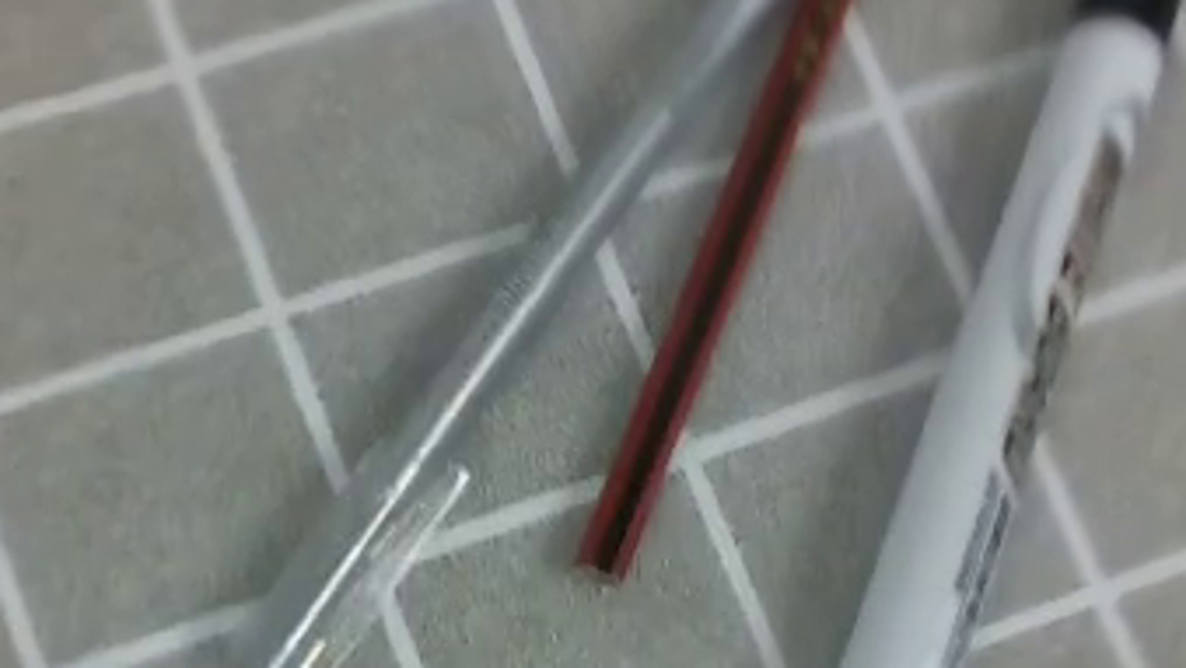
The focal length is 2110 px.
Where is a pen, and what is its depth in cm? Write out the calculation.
Location: (928, 582)
Edge pixels: (971, 297), (1067, 329)
Apparent size = sqrt((1067 - 971)^2 + (329 - 297)^2) = 101 px
Physical size ≈ 1.4 cm
Depth = focal length * physical size / apparent size = 2110 * 1.4 / 101 = 29.2 cm
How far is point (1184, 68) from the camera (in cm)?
32.7
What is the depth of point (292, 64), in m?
0.317
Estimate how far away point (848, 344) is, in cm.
31.3
